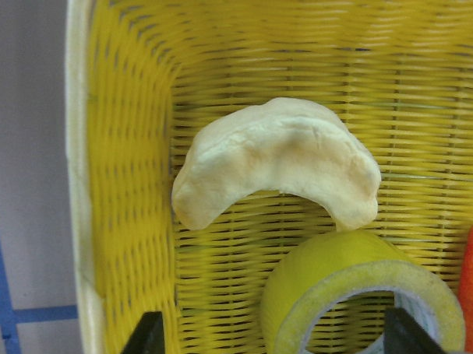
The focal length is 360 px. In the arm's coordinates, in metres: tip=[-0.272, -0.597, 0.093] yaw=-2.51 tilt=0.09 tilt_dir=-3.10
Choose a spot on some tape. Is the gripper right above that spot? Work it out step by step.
Tape: at (335, 266)
Spot straight below the gripper: (255, 262)
Error right in the image ≈ 0.037 m
Error up in the image ≈ 0.012 m
Image right, in the arm's axes = (cos(yaw), sin(yaw)) = (cos(-2.51), sin(-2.51)) = (-0.807, -0.590)
Image up, in the arm's axes = (-sin(yaw), cos(yaw)) = (0.590, -0.807)
Move = error right × image right + error up × image up = 0.037 × (-0.807, -0.590) + 0.012 × (0.590, -0.807) = (-0.023, -0.032) m
Goal = tip + move = (-0.272, -0.597) + (-0.023, -0.032) = (-0.295, -0.629) m
Length of the move = √((-0.023)² + (-0.032)²) = 0.039 m
Lined up (within 0.02 m)? 0.039 ≥ 0.02, so no
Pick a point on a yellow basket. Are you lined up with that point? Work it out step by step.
Yellow basket: at (157, 68)
Spot straight below the gripper: (255, 262)
Error right in the image ≈ -0.052 m
Error up in the image ≈ 0.117 m
Image right, in the arm's axes = (cos(yaw), sin(yaw)) = (cos(-2.51), sin(-2.51)) = (-0.807, -0.590)
Image up, in the arm's axes = (-sin(yaw), cos(yaw)) = (0.590, -0.807)
Move = error right × image right + error up × image up = -0.052 × (-0.807, -0.590) + 0.117 × (0.590, -0.807) = (0.111, -0.064) m
Goal = tip + move = (-0.272, -0.597) + (0.111, -0.064) = (-0.161, -0.661) m
Length of the move = √(0.111² + (-0.064)²) = 0.128 m
Lined up (within 0.02 m)? 0.128 ≥ 0.02, so no
